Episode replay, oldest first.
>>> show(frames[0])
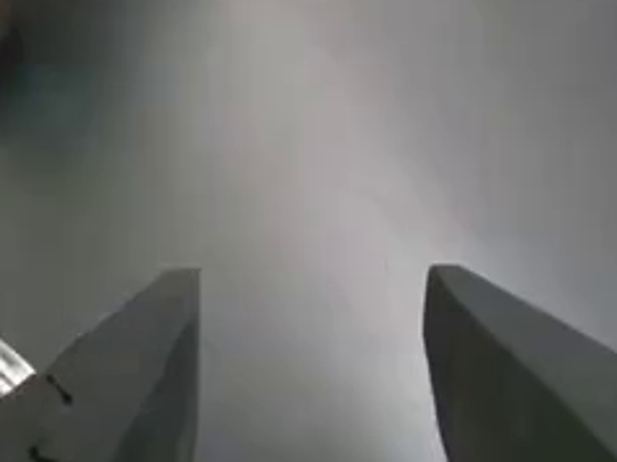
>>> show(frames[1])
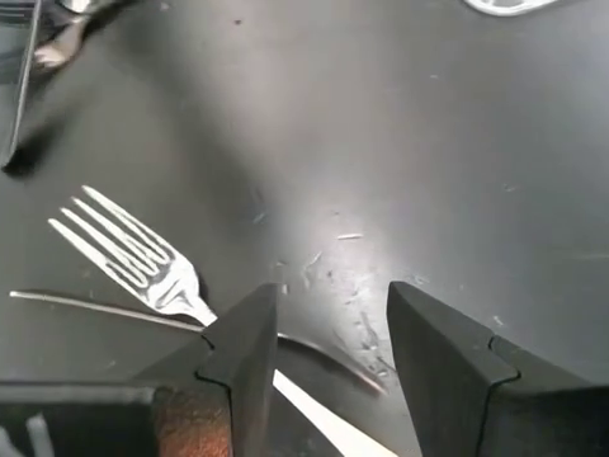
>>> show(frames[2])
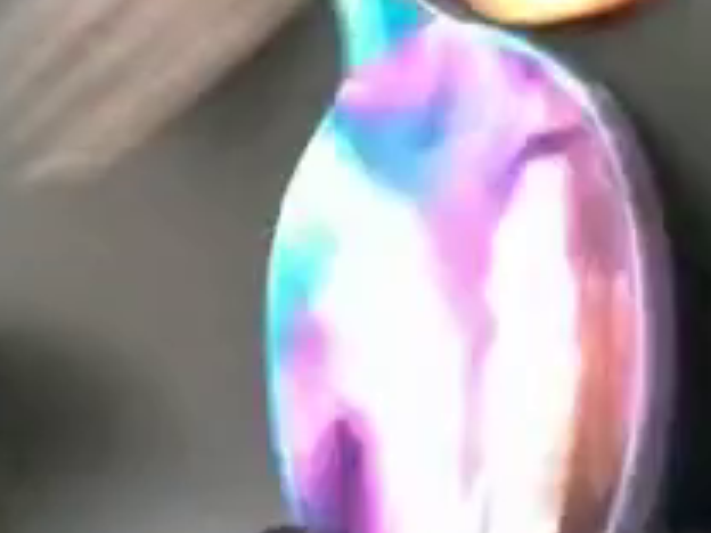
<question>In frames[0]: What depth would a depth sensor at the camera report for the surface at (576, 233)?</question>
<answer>22.3 cm</answer>
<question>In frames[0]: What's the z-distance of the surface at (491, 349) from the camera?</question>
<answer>8.6 cm</answer>
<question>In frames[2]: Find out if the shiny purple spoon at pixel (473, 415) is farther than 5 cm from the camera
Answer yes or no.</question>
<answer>Yes</answer>
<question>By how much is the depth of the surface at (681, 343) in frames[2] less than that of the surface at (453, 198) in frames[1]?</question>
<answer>10.0 cm</answer>
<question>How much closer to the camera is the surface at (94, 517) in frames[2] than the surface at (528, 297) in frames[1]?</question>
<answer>4.4 cm</answer>
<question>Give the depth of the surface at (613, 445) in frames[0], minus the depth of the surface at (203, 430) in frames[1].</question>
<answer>2.2 cm</answer>
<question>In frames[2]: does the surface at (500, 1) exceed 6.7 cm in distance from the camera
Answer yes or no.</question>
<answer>Yes</answer>
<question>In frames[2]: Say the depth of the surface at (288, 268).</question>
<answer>11.4 cm</answer>
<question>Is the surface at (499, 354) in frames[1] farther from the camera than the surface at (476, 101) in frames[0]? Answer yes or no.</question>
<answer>No</answer>
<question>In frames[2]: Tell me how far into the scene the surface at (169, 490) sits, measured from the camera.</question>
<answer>14.1 cm</answer>
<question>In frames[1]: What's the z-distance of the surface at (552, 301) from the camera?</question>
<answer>19.2 cm</answer>
